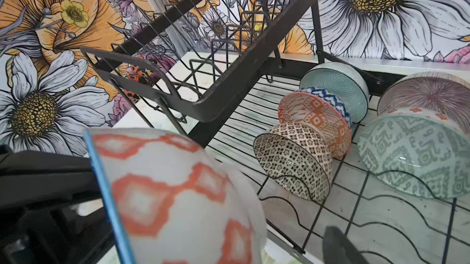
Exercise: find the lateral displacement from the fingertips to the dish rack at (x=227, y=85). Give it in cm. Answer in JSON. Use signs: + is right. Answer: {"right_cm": -1.5}
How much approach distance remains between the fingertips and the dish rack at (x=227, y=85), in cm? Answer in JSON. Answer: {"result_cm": 8.6}
